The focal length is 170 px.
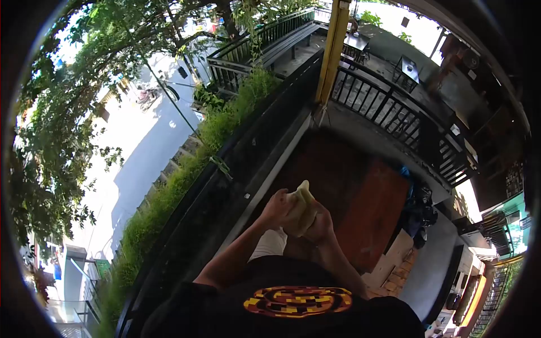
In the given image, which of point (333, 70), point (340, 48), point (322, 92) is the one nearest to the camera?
point (340, 48)

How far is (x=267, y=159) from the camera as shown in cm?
127.0

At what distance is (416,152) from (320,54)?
1.423 meters

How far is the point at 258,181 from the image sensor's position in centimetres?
126.8

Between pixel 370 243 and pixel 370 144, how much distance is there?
864mm

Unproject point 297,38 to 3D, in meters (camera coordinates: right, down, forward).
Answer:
(0.582, -2.954, 2.945)

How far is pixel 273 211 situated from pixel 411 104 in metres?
3.071

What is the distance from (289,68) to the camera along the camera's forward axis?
10.647 feet

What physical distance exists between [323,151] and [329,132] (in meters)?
0.198

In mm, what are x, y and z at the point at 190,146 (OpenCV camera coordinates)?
(-1184, -384, 2344)

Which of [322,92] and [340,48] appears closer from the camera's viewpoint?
[340,48]

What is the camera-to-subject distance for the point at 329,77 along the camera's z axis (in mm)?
1161

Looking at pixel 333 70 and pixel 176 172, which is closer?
pixel 333 70

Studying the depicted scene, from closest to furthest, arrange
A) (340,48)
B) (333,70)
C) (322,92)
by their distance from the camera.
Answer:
(340,48), (333,70), (322,92)

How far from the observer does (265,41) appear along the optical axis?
252.9cm

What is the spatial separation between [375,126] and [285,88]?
994 millimetres

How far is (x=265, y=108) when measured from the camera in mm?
926

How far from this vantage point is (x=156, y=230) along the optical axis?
1089mm

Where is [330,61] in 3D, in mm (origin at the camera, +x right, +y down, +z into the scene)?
(431, -802, 1020)

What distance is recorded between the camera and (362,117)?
144.1 centimetres

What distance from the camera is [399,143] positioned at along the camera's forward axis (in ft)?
4.435

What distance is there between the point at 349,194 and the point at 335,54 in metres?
1.189
